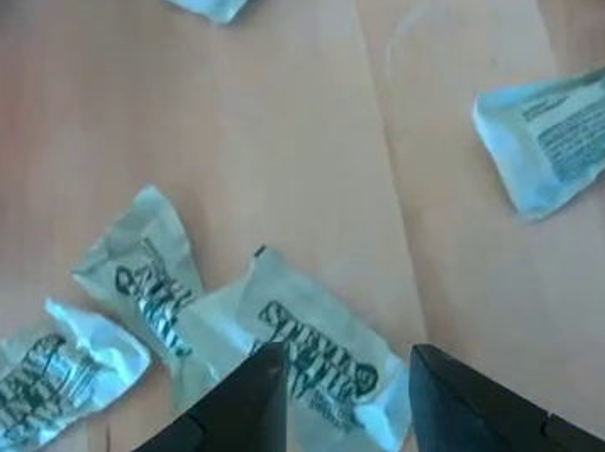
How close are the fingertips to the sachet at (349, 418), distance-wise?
1.9 cm

